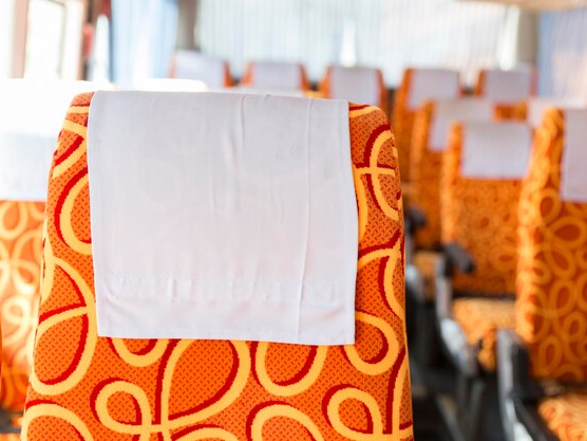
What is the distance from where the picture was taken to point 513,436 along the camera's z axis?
1.80 m

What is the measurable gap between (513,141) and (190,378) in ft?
6.29

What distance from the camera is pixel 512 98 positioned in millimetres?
7205

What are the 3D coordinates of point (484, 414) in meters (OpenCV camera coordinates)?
(0.50, 0.51, 2.39)

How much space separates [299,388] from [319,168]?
0.26 meters

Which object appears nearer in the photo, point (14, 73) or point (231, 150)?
point (231, 150)

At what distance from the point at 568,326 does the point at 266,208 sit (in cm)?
105

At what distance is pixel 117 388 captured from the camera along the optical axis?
107cm

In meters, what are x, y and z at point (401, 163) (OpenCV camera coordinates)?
(0.60, -0.32, 5.05)

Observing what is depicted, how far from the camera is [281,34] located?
31.6 ft

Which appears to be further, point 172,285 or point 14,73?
point 14,73

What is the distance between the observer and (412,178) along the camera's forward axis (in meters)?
3.61

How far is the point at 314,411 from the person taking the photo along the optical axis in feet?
3.55

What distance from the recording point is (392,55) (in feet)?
32.4

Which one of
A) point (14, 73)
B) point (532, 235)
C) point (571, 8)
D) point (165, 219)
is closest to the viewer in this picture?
point (165, 219)

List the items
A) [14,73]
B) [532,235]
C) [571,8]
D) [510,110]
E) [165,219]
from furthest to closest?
[571,8] → [510,110] → [14,73] → [532,235] → [165,219]

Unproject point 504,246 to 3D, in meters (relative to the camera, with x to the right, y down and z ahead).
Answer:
(0.64, 0.08, 2.76)

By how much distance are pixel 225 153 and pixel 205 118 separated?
5 centimetres

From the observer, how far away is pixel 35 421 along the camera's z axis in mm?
1059

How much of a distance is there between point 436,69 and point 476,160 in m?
3.70

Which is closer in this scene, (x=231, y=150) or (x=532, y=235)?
(x=231, y=150)

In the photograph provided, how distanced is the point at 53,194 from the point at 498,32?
932 cm

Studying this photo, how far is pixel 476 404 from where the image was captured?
2375mm
